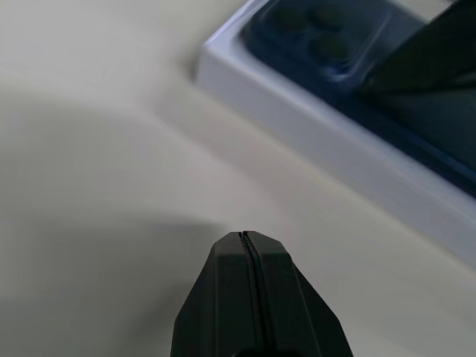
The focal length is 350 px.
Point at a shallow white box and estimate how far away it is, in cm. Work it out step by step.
Location: (317, 131)
Opposite edges: (219, 30), (470, 265)
Size in the image = √((470 - 219)² + (265 - 30)²) = 344 px
Physical size ≈ 12.2 cm
Depth = focal length × physical size / size in the image = 350 × 12.2 / 344 = 12.4 cm
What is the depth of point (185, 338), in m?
0.06
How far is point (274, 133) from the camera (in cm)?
12.7
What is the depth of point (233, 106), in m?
0.13
